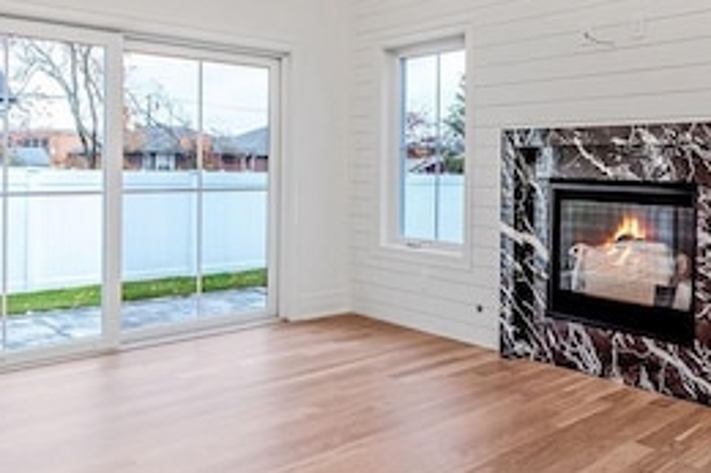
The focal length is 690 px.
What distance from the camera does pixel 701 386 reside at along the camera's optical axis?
311 cm

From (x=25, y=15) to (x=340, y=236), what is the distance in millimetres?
2497

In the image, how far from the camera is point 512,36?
4018 mm

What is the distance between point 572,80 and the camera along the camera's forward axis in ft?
12.1

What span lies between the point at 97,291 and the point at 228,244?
860 mm

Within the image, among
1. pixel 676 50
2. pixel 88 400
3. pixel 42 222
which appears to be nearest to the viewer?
pixel 676 50

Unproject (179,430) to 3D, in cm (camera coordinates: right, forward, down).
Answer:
(-70, 329, 79)

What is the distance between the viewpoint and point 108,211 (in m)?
4.61

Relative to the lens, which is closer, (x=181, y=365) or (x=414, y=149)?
(x=181, y=365)

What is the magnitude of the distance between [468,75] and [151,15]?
2.02m

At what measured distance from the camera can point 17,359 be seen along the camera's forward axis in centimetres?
441

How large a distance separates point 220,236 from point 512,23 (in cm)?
248

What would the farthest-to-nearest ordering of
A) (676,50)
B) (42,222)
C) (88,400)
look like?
1. (42,222)
2. (88,400)
3. (676,50)

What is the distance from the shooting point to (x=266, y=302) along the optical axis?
211 inches

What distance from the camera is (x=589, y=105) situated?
3602mm

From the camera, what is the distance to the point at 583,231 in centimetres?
376

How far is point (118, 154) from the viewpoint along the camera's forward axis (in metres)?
4.61

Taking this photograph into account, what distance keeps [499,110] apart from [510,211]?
643mm

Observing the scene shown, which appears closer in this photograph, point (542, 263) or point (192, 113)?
point (542, 263)

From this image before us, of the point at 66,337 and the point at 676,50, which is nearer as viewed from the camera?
the point at 676,50

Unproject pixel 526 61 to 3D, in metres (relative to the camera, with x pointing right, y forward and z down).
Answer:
(1.04, 3.95, -1.06)

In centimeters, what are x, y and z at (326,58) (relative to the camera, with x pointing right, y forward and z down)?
(-17, 528, -138)

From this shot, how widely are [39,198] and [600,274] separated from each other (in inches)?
127
